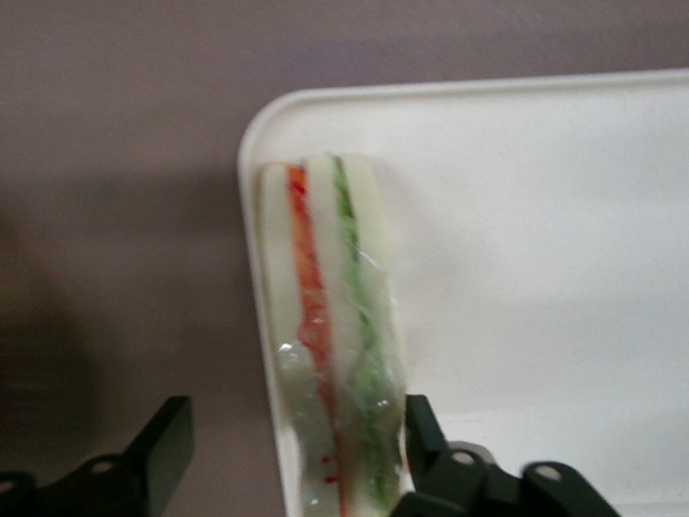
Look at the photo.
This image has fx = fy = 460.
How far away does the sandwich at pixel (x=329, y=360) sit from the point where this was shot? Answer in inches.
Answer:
about 5.9 inches
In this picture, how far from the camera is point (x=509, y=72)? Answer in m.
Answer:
about 0.199 metres
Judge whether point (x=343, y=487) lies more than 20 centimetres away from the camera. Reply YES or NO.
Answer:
NO
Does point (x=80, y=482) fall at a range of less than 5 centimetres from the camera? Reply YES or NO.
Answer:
NO
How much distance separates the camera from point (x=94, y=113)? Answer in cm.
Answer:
about 20.8 centimetres
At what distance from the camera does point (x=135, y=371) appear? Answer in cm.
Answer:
about 25.1 centimetres
